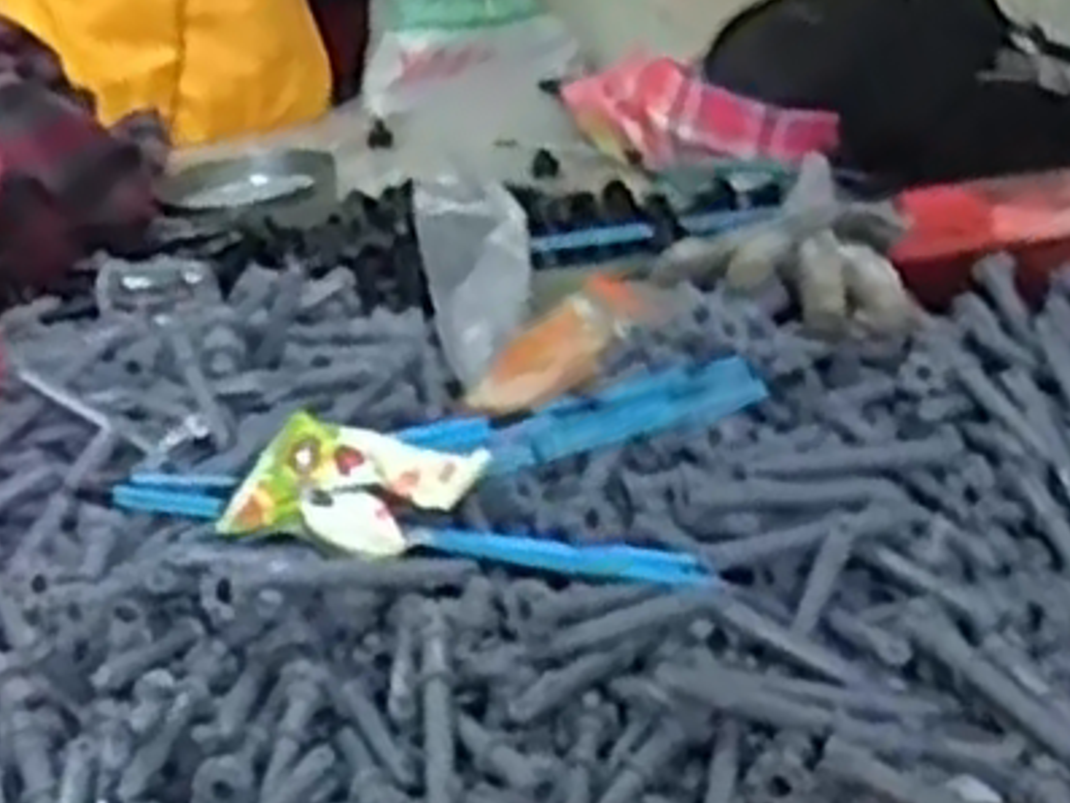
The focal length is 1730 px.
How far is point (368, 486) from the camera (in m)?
0.699
